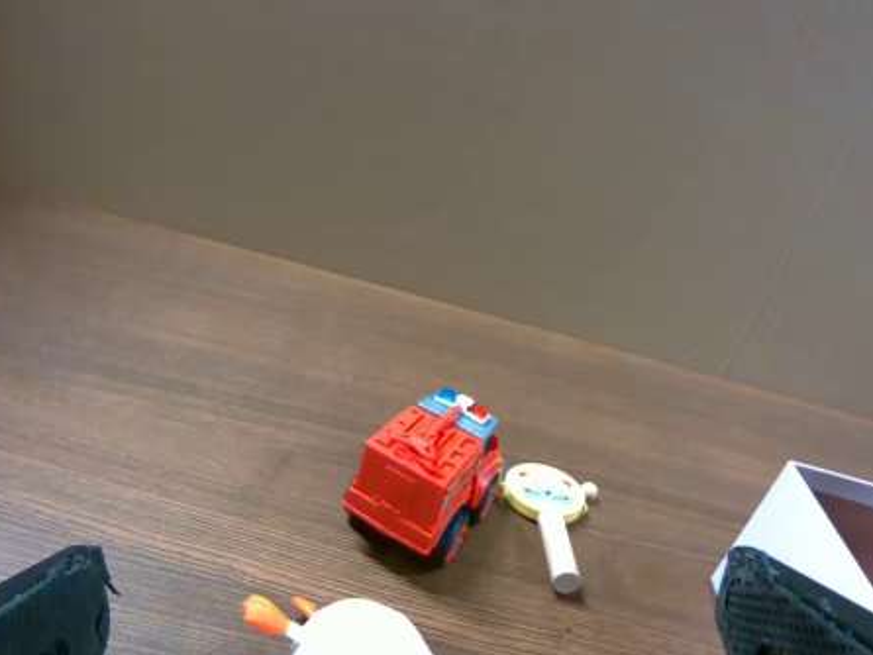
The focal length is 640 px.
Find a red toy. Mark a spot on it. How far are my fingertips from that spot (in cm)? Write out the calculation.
Where the fingertips would meet: pixel (411, 578), depth ≈ 9.5 cm
Red toy: pixel (422, 489), depth ≈ 29.7 cm
Ahead = object depth - fingertip depth = 29.7 - 9.5 = 20.2 cm
Right of the fingertips ≈ 0.3 cm
Down from the fingertips ≈ 3.0 cm
Distance = sqrt(ahead^2 + right^2 + down^2) = sqrt(20.2^2 + 0.3^2 + 3.0^2) = 20.4 cm
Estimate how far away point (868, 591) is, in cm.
25.1
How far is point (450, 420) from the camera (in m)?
0.330
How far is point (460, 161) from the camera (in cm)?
56.4
